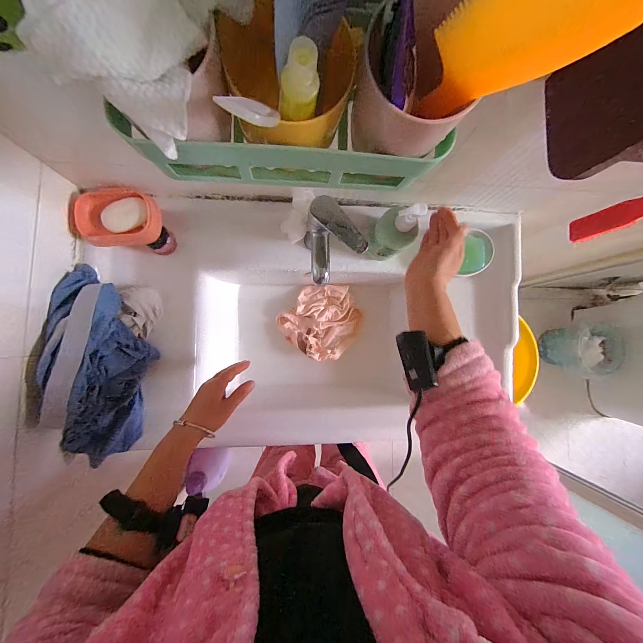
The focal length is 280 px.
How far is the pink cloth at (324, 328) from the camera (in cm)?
65.6
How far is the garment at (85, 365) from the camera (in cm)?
46.2
